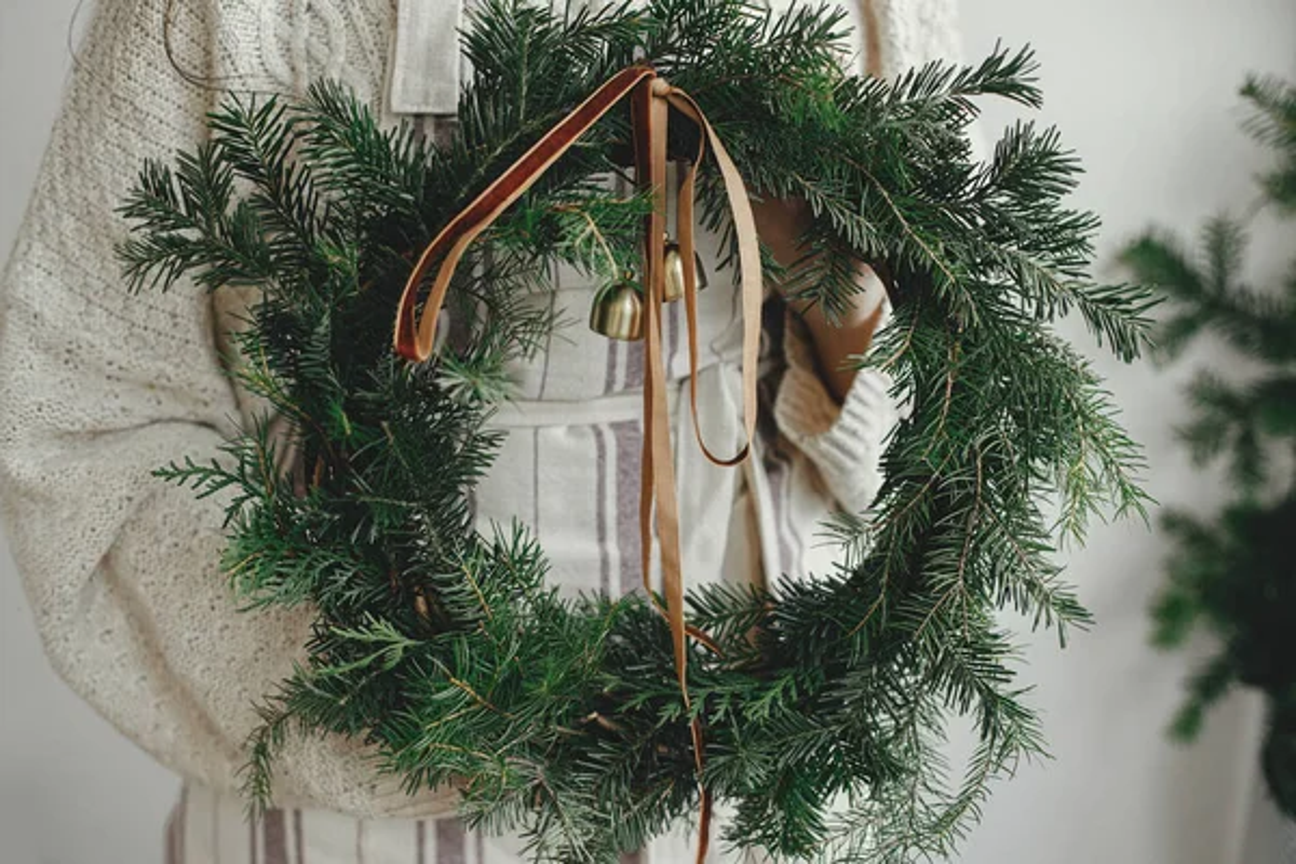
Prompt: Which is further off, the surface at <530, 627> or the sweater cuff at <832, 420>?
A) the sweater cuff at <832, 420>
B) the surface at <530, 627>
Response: A) the sweater cuff at <832, 420>

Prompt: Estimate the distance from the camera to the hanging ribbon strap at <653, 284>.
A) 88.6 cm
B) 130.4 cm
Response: A) 88.6 cm

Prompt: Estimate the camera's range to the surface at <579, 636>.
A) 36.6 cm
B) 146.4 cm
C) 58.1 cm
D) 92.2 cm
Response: D) 92.2 cm

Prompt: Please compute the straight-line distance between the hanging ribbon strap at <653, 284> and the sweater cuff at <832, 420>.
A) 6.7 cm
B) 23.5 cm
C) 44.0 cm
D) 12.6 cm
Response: B) 23.5 cm

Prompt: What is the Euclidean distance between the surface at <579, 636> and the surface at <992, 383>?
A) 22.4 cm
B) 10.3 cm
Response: A) 22.4 cm

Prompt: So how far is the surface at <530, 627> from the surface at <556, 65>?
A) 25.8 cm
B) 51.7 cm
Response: A) 25.8 cm

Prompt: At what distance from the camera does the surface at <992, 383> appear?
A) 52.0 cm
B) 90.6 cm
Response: B) 90.6 cm

